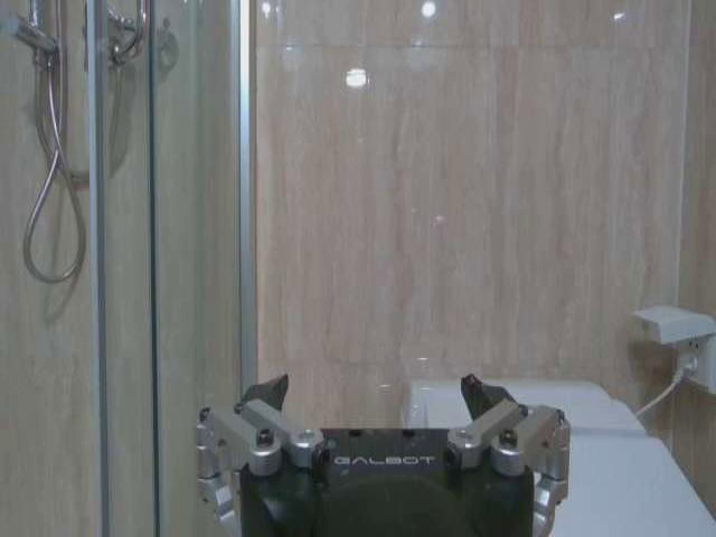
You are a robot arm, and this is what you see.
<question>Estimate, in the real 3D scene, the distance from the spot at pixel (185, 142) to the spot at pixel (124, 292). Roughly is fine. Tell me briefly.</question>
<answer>Looks like 23 cm.</answer>
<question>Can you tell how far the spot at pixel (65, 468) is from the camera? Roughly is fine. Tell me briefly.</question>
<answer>Roughly 88 cm.</answer>
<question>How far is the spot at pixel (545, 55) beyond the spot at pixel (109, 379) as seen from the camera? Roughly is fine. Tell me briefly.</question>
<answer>About 47 cm.</answer>
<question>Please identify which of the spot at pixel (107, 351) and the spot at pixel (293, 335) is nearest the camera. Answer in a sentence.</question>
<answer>The spot at pixel (107, 351) is closer.</answer>
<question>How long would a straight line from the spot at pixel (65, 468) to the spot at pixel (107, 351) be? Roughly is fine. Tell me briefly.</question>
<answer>68 cm</answer>
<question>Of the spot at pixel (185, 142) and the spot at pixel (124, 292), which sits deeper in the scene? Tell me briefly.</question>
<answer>the spot at pixel (185, 142)</answer>
